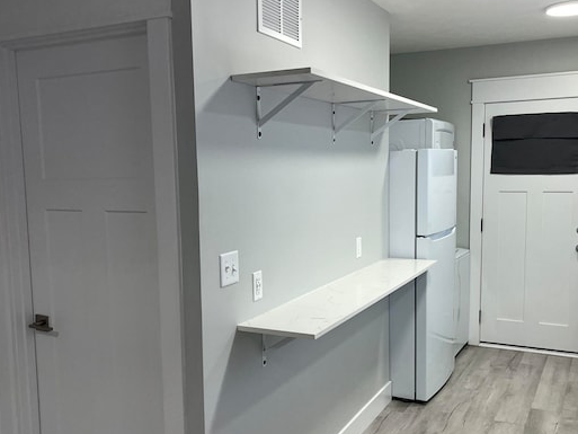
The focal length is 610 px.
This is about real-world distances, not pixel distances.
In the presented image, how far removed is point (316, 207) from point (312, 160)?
8.7 inches

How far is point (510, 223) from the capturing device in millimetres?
4772

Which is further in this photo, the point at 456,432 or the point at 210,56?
the point at 456,432

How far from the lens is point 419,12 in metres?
3.73

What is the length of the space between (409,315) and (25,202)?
2.33m

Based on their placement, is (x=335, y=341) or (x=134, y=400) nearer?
(x=134, y=400)

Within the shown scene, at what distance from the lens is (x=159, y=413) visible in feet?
7.36

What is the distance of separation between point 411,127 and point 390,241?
756 mm

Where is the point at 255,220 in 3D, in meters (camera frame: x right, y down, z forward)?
(-0.13, 0.01, 2.33)

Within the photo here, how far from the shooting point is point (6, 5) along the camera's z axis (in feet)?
7.49

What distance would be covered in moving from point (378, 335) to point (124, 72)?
221 centimetres

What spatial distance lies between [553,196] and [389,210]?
1.59 meters

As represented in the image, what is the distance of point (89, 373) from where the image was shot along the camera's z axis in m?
2.38

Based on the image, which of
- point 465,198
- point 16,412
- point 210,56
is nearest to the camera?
point 210,56

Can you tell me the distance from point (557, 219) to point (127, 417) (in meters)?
3.59

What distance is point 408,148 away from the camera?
13.0 feet

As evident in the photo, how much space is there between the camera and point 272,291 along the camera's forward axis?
246cm

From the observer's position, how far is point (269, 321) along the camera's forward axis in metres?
2.28

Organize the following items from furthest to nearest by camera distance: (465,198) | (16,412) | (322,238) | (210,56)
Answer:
(465,198), (322,238), (16,412), (210,56)

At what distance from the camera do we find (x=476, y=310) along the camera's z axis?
4943 millimetres

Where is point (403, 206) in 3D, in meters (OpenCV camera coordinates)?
(0.71, -0.06, 3.78)

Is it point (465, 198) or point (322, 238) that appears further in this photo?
point (465, 198)

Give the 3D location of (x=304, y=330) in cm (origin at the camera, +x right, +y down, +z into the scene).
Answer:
(6, 40, 215)
